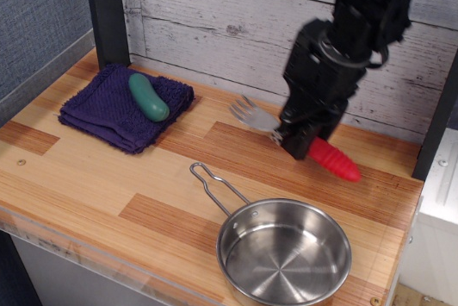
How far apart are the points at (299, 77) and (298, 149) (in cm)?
6.1
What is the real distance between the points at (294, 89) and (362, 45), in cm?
6.7
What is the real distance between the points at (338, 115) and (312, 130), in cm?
3.9
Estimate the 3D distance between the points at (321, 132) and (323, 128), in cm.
0.5
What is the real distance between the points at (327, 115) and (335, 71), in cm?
6.9
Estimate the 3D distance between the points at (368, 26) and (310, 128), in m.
0.093
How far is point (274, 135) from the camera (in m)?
0.414
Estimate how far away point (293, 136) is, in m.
0.445
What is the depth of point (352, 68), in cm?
37.5
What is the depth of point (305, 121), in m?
0.413
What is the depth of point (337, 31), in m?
0.371
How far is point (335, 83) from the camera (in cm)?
39.1
